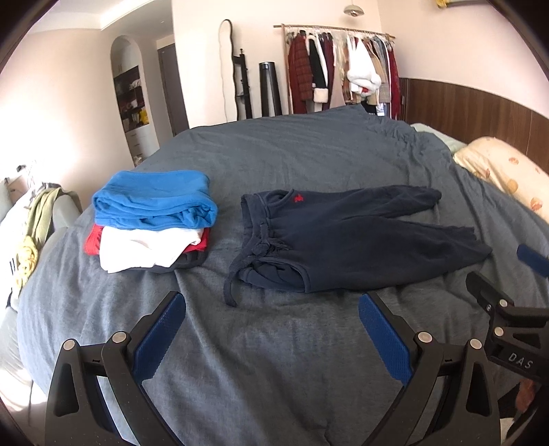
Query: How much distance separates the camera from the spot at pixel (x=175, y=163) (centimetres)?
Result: 81.2 cm
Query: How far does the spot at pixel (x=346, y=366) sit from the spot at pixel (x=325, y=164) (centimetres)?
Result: 57.7 cm
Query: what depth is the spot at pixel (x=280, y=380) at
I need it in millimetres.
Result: 180 mm
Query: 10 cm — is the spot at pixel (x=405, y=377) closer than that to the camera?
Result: yes
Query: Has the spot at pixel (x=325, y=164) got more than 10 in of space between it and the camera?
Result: yes
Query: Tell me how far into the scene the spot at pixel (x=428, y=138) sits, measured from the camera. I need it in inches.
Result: 28.2 in
